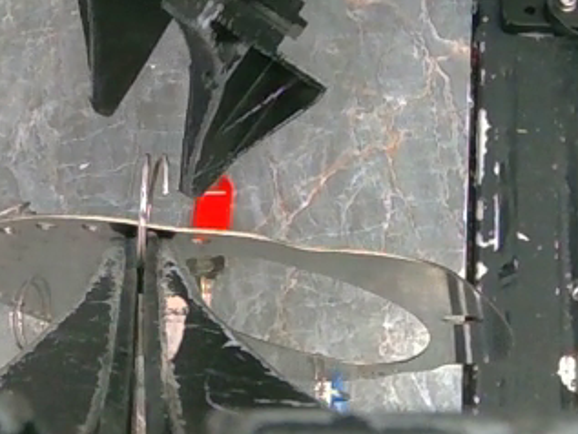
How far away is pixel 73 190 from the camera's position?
47.0cm

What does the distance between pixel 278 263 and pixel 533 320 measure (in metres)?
0.131

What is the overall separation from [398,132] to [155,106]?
0.147 m

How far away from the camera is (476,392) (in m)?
0.414

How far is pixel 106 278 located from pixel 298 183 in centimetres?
34.5

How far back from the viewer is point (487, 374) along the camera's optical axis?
41.7cm

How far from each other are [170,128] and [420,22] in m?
0.165

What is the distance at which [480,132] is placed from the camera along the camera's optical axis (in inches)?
18.30

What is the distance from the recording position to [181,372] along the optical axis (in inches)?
3.42

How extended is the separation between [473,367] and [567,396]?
0.143 feet

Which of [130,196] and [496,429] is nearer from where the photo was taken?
[496,429]

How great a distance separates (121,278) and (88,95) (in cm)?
39.8

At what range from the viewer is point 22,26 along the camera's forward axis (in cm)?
51.8

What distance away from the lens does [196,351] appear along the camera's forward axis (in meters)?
0.093

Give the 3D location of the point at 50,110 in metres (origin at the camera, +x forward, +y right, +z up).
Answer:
(0.492, -0.155, 0.069)

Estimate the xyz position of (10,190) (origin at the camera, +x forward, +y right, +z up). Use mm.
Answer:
(473, -174, 16)

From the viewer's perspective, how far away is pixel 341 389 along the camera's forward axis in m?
0.417

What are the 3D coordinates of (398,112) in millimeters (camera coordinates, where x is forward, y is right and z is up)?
(472, 61, 62)

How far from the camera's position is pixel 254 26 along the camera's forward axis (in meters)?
0.291
